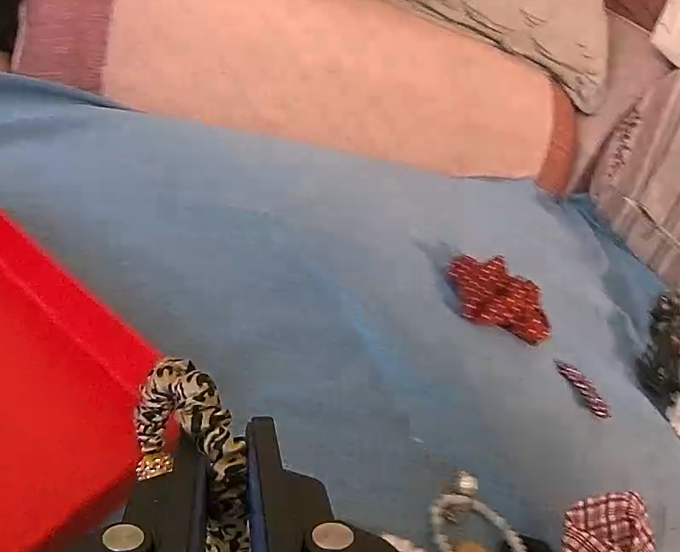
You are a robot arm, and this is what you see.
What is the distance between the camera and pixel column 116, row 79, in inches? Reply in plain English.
From the lens, pixel column 116, row 79 is about 19.3 in away.
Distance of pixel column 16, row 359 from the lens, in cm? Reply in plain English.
In camera coordinates, pixel column 16, row 359 has a depth of 21.5 cm.
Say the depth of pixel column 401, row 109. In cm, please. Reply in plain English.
In this image, the depth of pixel column 401, row 109 is roughly 63.6 cm.
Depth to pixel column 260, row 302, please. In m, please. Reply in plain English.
The depth of pixel column 260, row 302 is 0.331 m.
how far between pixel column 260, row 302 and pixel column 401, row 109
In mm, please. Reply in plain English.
Measured in 3D, the distance from pixel column 260, row 302 to pixel column 401, row 109 is 401 mm.
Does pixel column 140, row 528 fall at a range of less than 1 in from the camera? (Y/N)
N
